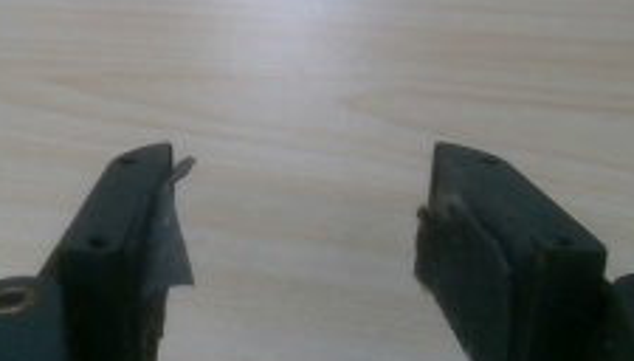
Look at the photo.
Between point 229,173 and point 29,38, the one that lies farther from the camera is point 29,38.
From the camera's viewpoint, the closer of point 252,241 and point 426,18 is point 252,241.
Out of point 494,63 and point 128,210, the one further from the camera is point 494,63.
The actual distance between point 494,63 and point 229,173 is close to 9.2 centimetres.
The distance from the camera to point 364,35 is 20.7 centimetres.
